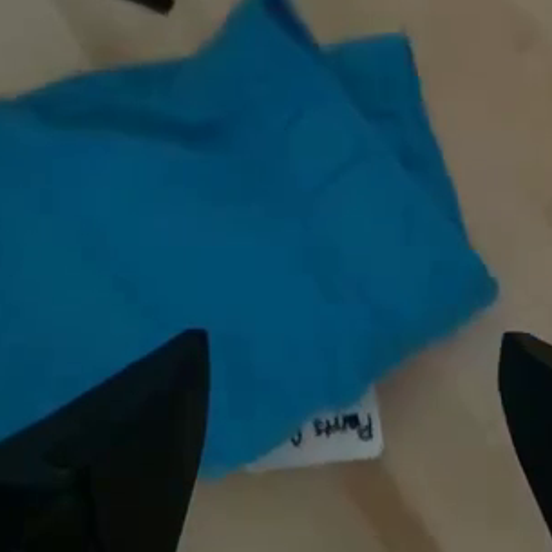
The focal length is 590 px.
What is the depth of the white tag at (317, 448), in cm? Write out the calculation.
Physical span ≈ 3.9 cm
Endpoints: (272, 469), (379, 420)
Span in the image = sqrt((379 - 272)^2 + (469 - 420)^2) = 118 px
Depth = focal length * physical span / span in the image = 590 * 3.9 / 118 = 19.5 cm
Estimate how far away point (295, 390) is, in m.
0.178
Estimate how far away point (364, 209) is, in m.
0.185
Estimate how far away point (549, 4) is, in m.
0.225
